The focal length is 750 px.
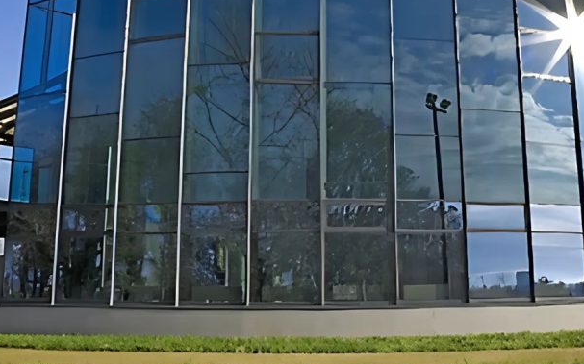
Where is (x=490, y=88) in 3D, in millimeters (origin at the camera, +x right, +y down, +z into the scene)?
(5178, -2434, 19132)

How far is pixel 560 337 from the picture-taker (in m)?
16.1

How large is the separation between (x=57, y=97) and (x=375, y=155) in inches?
335

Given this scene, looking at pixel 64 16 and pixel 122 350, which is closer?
pixel 122 350

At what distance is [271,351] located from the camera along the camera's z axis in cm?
1441

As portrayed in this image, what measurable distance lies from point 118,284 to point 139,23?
6522mm

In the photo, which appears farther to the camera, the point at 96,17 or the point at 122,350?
the point at 96,17

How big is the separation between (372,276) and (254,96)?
509 cm

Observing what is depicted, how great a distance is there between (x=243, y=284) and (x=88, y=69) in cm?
696

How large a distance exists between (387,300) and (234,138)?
17.1 feet

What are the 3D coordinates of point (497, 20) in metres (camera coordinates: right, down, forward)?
(5.53, -4.33, 19.54)

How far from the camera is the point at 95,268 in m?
18.5

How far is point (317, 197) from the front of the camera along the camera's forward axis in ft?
57.2

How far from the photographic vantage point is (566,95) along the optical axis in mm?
20117

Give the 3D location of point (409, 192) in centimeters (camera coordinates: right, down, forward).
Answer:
(281, 25, 1779)

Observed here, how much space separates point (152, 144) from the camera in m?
18.4

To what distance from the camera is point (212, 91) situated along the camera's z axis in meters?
18.2

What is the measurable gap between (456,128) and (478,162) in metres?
1.05

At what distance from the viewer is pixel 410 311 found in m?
16.9

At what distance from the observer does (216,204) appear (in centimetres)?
1771
